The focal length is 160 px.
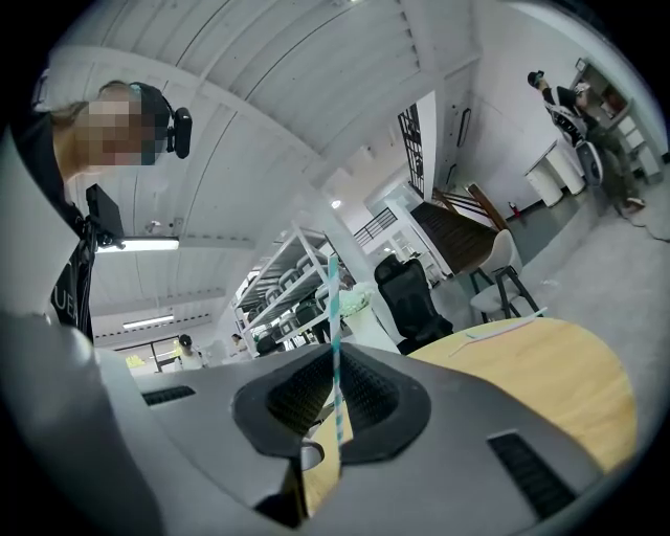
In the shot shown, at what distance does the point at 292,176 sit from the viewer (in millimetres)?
2089

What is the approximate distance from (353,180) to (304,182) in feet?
19.310

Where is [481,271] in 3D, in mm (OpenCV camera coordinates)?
(1260, 41, 1106)

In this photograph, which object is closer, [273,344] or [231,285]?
[273,344]

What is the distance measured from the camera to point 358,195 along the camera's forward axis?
7.052 metres

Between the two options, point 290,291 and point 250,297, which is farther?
point 250,297

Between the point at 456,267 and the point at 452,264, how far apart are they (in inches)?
4.71

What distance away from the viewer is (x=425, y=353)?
43.2 cm

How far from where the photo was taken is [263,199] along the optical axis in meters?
2.161

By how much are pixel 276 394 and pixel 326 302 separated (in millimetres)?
1570

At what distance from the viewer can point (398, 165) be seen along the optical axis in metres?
6.099

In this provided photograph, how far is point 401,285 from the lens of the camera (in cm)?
123.6

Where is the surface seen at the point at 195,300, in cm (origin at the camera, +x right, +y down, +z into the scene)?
(-338.8, 81.3, 299.8)

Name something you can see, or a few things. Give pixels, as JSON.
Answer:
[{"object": "teal-and-white striped straw", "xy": [333, 314]}]

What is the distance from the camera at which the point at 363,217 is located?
7.177 m

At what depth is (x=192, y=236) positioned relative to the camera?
1.864 m

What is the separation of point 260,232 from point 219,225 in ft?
2.475

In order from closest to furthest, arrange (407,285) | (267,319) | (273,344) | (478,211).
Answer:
(407,285) < (273,344) < (267,319) < (478,211)
